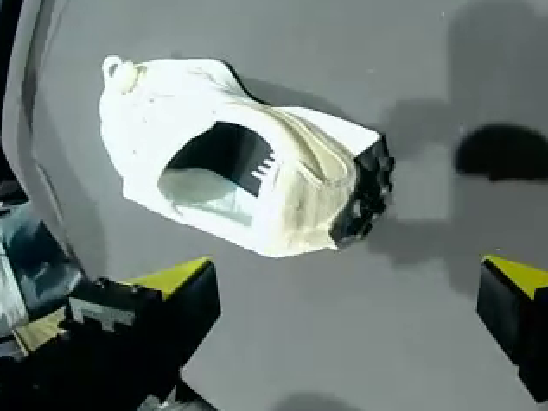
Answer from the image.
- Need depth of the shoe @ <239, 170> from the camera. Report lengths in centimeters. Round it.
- Its depth is about 32 cm.
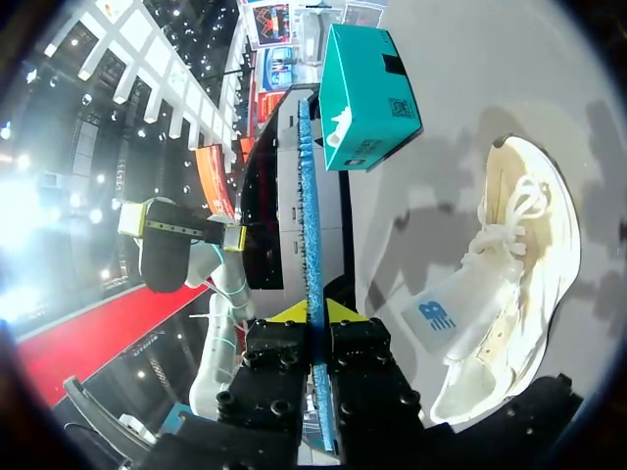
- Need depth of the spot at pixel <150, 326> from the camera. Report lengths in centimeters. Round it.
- Its depth is about 332 cm.
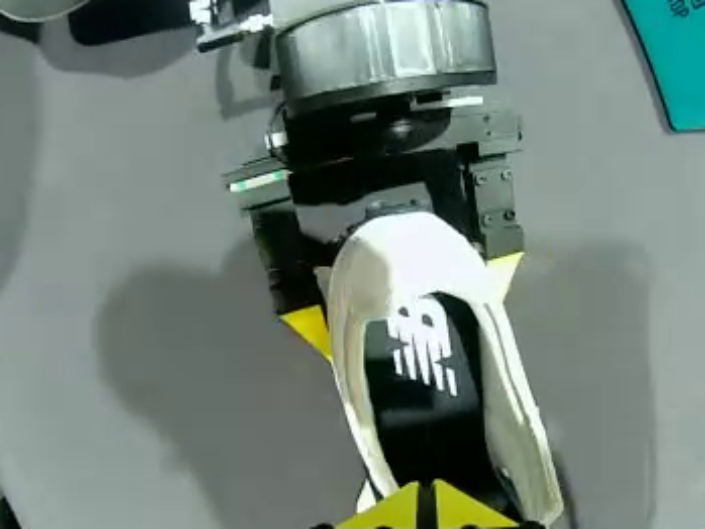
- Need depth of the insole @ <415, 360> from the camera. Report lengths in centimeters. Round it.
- Its depth is about 21 cm.
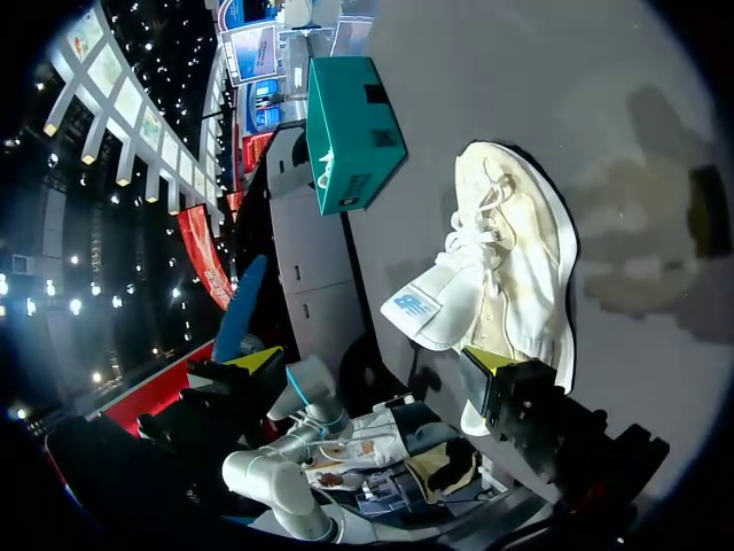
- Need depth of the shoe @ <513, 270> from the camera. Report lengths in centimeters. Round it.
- Its depth is about 17 cm.
